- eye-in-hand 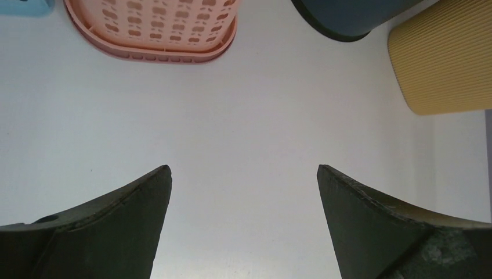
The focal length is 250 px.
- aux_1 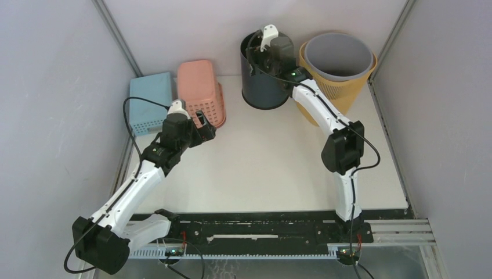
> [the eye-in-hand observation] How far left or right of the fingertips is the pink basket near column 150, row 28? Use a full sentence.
The arm's lateral step to align the jaws with the pink basket near column 150, row 28 is 10.2cm to the left.
